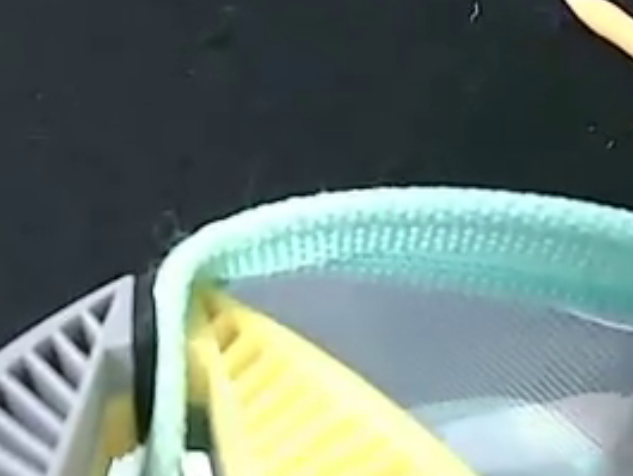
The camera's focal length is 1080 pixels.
> The point at (500, 49): more than 300 mm from the lens or not? Write 1 for yes and 0 for no.
1
> The point at (598, 20): more than 200 mm from the lens or not? Write 1 for yes and 0 for no.
1
> The point at (10, 15): more than 170 mm from the lens or not? Write 1 for yes and 0 for no.
1
> The point at (342, 5): more than 260 mm from the lens or not? Write 1 for yes and 0 for no.
1
> The point at (37, 242): more than 600 mm from the lens or not? Write 1 for yes and 0 for no.
0
